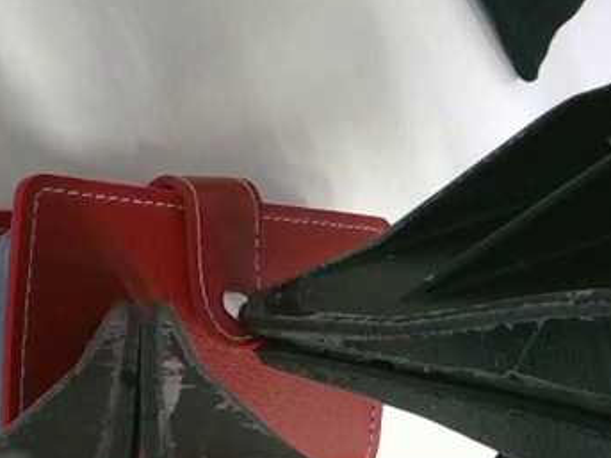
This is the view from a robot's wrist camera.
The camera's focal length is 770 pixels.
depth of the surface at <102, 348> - 11.1 cm.
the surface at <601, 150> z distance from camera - 14.8 cm.
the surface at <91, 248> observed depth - 13.9 cm.
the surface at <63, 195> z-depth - 13.4 cm.
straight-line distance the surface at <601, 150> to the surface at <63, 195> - 9.6 cm.
